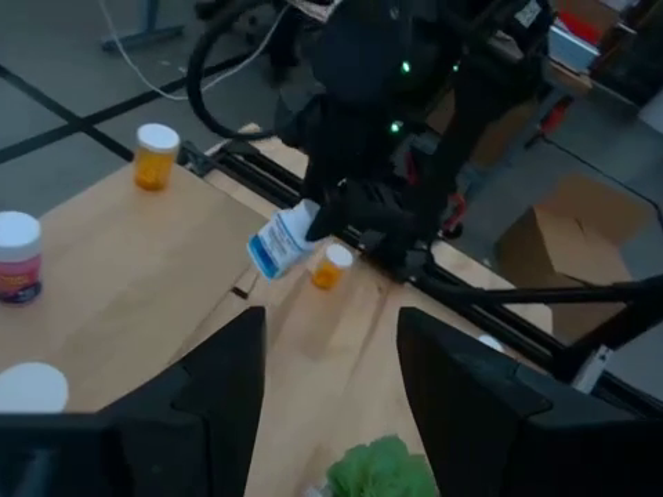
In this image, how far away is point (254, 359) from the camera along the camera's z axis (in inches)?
3.44

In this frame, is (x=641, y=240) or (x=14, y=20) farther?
(x=641, y=240)

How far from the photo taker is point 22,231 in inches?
12.57

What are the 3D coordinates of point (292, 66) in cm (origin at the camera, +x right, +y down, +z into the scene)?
(-29.8, -134.5, 330.5)

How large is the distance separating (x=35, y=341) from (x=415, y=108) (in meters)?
0.357

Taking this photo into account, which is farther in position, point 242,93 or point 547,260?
point 242,93

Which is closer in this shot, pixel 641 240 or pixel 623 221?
pixel 623 221

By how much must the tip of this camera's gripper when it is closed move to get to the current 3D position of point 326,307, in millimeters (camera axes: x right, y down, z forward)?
(-10, 73, 605)

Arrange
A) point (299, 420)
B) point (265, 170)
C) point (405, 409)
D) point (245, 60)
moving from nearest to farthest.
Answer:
1. point (299, 420)
2. point (405, 409)
3. point (265, 170)
4. point (245, 60)

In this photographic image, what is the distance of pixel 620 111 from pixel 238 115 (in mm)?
5332

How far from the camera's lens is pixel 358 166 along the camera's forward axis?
38.5 centimetres

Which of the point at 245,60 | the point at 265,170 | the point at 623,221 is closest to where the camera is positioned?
the point at 265,170

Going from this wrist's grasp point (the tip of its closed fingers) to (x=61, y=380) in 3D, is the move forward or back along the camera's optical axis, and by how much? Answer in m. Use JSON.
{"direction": "forward", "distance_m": 0.161}

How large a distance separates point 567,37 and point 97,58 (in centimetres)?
238.7

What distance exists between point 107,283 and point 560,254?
236.5 centimetres

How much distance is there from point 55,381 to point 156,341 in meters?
0.121

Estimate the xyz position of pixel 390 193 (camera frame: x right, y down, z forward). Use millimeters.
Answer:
(47, -45, 373)

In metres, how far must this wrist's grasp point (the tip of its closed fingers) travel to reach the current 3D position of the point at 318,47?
0.241

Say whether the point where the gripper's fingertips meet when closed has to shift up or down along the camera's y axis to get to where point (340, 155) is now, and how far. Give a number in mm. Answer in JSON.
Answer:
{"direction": "up", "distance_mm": 98}

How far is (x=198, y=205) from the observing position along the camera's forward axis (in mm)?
529

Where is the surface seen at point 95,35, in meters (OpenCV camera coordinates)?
(-1.383, -1.254, 2.512)

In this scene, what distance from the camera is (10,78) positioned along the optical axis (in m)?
1.982

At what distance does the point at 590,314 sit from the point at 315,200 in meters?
1.784

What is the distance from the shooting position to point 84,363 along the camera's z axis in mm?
347

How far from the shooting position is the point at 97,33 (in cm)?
253.0

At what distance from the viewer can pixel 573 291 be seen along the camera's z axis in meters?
0.747

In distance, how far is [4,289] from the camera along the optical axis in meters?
0.338
